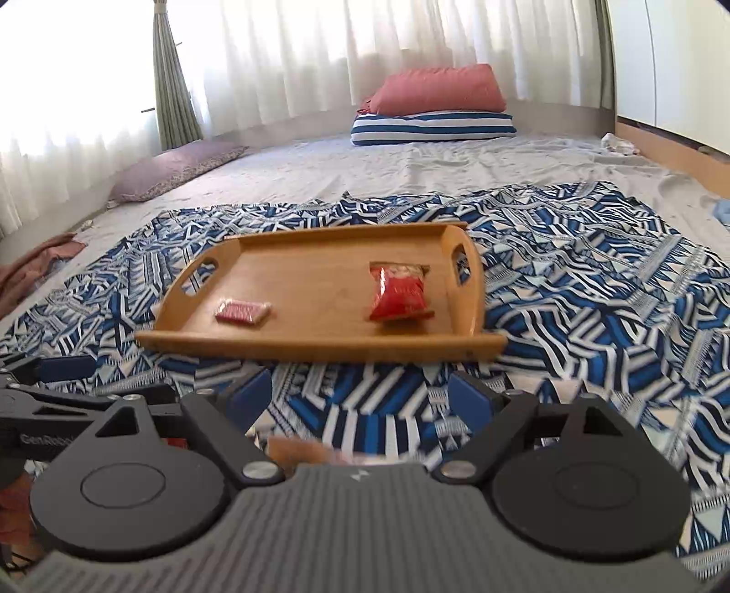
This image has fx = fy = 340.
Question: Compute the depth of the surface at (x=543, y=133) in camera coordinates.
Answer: 121.4 centimeters

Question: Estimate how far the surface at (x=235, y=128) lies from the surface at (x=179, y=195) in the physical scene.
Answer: 81.2 centimeters

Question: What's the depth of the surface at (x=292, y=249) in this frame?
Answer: 48.8 centimeters

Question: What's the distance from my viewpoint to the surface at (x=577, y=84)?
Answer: 117.4 centimeters

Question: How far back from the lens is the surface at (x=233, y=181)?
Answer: 104.8 centimeters

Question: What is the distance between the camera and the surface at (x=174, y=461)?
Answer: 5.3 centimeters

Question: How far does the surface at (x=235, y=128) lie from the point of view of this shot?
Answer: 163.1 centimeters

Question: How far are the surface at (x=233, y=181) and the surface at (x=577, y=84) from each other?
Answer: 161.5 centimeters

